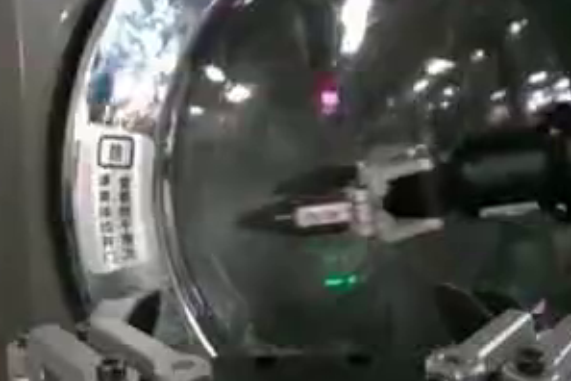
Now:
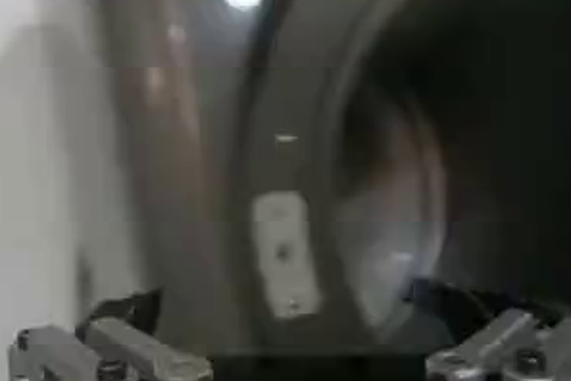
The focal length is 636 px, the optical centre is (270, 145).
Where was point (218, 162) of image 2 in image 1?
[38, 105]
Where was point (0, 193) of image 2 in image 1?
hidden
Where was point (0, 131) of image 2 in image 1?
hidden
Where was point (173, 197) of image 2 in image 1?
out of view
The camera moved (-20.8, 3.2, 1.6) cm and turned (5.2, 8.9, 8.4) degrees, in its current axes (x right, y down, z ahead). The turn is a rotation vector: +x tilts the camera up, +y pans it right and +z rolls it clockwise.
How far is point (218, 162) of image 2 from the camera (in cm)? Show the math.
Same point in image 1: (38, 105)
Lens distortion: small
Without the rotation = (38, 105) rotated by (-5.2, -8.9, -8.4) degrees = (-81, 206)
Shift in x = -81 - 218 = -299 px
Pixels from centre = -81 - 270 = -351 px
Depth = (focal length * move right - pixels from centre * move ahead) / shift = (636 * (-20.8) - (-351) * 1.6) / (-299) = (-13228.8 - (-561.6)) / (-299) = -12667.2 / (-299) = 42.4 cm
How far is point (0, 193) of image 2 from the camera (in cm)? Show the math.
Same point in image 1: hidden, so can't triangulate
Depth by eye: about 114.9 cm
